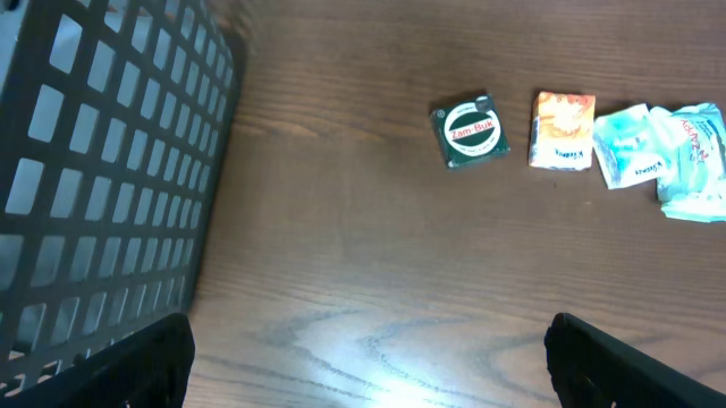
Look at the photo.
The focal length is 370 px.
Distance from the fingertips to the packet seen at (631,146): thirty-seven centimetres.
